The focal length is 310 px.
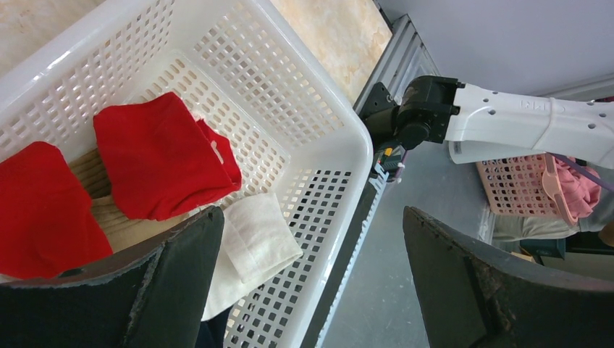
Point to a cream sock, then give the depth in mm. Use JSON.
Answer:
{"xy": [253, 243], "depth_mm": 305}

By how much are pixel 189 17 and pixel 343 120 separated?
182 millimetres

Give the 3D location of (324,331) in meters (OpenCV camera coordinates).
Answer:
(0.016, 0.211, 0.417)

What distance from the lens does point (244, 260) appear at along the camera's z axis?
0.30 m

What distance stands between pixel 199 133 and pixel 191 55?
0.12m

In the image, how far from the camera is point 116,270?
7.7 centimetres

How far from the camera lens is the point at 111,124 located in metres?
0.26

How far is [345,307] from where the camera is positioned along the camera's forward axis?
452mm

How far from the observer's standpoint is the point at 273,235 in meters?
0.31

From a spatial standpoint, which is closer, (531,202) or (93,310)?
(93,310)

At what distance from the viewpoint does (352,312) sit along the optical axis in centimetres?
46.1

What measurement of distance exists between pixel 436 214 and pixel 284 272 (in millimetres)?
454

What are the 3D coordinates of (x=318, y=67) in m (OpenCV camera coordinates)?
(0.006, -0.108, 0.315)

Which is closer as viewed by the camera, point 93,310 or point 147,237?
point 93,310

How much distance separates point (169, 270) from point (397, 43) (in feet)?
2.11

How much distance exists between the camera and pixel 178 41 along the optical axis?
0.31m

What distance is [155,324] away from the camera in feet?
0.28

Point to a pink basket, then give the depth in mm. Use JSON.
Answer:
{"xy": [514, 181], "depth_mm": 755}

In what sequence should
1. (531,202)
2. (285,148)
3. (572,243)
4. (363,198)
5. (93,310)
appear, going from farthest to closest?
1. (572,243)
2. (531,202)
3. (363,198)
4. (285,148)
5. (93,310)
